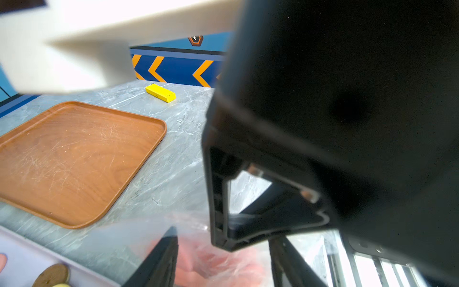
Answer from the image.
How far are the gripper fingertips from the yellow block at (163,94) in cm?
39.9 centimetres
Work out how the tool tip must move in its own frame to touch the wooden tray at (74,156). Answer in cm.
27.9 centimetres to the left; 7.0 centimetres down; 19.2 centimetres forward
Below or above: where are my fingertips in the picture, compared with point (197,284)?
above
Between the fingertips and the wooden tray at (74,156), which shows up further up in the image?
the wooden tray at (74,156)
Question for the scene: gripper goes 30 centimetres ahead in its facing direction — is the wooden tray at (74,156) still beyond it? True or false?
false
